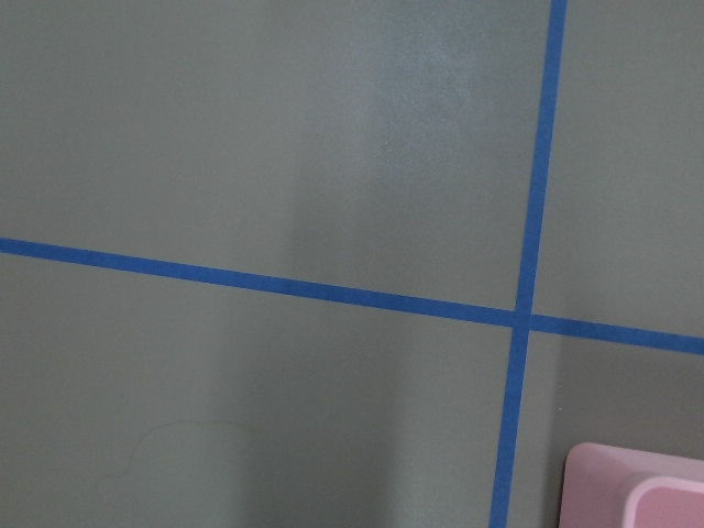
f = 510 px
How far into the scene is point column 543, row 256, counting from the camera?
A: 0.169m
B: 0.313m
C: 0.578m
B
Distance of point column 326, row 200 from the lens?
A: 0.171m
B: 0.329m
B
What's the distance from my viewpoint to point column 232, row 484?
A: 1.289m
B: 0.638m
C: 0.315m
C
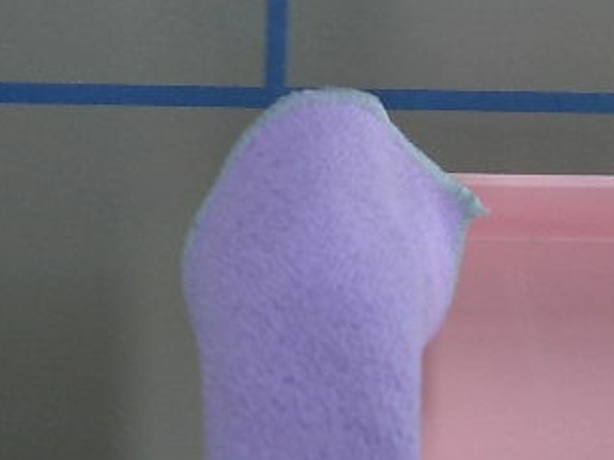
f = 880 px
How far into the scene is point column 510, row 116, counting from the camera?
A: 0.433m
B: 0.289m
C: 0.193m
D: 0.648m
A
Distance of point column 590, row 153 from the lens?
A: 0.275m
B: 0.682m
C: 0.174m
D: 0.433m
D
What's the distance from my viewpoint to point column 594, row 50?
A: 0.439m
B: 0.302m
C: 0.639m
A
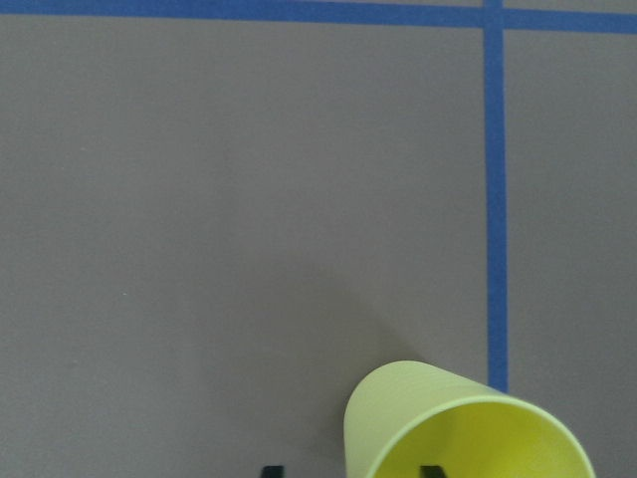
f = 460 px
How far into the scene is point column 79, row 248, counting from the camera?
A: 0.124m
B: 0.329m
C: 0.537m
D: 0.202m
D
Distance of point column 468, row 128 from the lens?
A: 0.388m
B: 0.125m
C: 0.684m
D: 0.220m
D
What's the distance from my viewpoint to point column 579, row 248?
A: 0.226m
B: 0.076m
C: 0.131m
A
